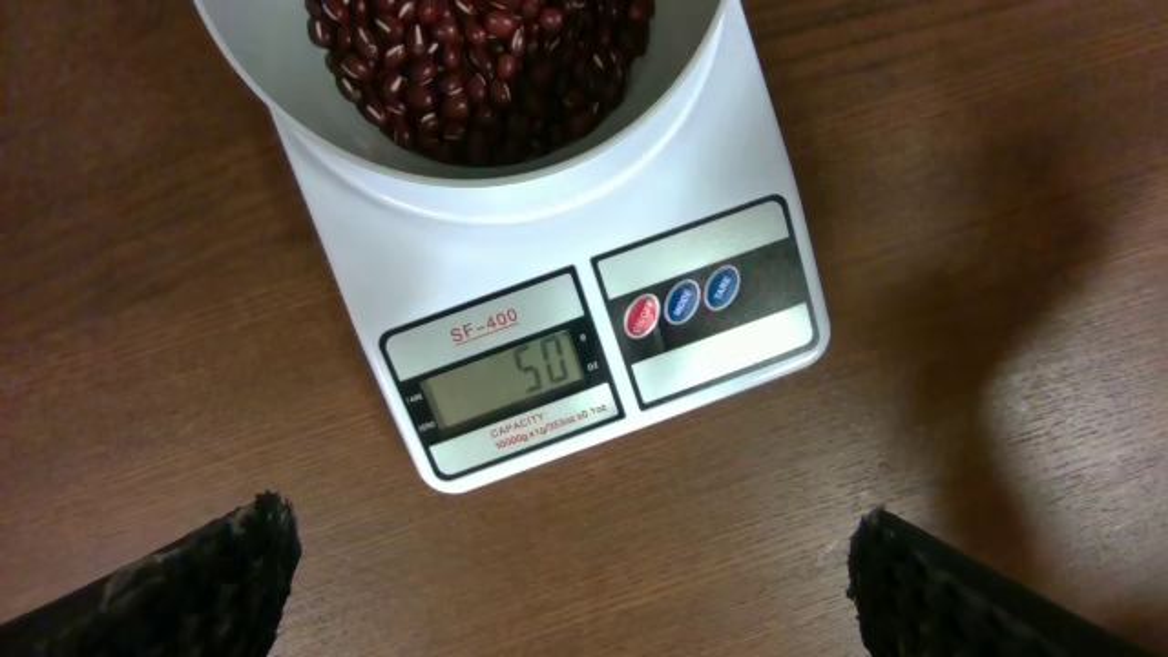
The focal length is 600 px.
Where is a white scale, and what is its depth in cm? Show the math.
Position in the image: (557, 329)
Endpoints: (349, 310), (791, 170)
Size in pixels = √((791 − 349)² + (310 − 170)²) = 464 px
True size ≈ 15.2 cm
Depth = focal length × true size / size in pixels = 600 × 15.2 / 464 = 19.7 cm
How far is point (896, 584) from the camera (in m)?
0.09
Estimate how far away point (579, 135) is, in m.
0.17
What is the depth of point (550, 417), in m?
0.20
